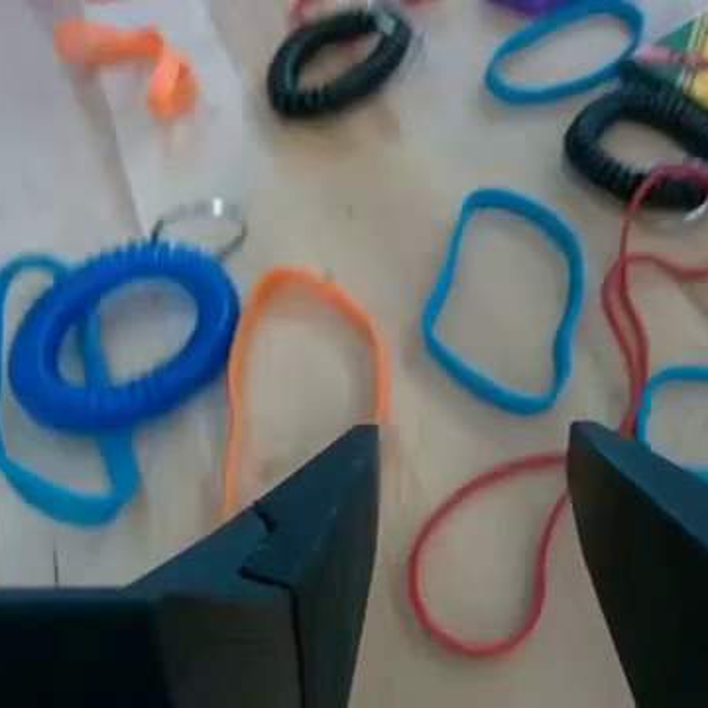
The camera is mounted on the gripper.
Relative to where the gripper currently aims, the blue coil @ (124, 337) lies 87 millimetres left and 2 millimetres up.
The blue coil @ (124, 337) lies ahead of the gripper tips, along the gripper axis, by 58 millimetres.
